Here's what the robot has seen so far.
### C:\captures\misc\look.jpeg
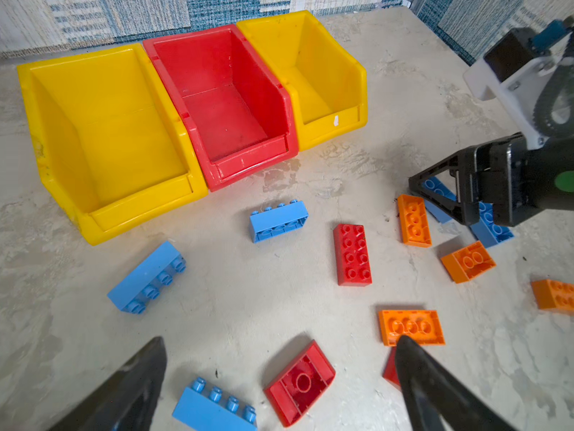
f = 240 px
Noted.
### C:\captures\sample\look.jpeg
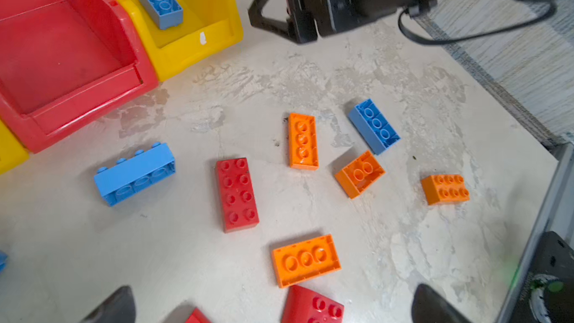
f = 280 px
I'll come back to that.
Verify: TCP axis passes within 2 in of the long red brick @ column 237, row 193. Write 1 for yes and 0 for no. 0
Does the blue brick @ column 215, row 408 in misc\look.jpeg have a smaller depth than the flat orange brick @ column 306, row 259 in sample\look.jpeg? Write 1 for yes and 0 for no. 1
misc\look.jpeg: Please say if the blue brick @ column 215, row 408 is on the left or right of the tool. Left
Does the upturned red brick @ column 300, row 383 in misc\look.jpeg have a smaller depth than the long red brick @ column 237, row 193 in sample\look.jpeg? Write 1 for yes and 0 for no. 1
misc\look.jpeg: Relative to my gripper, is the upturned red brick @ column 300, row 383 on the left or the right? Right
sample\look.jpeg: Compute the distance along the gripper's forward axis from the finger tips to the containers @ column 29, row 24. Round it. 10 in
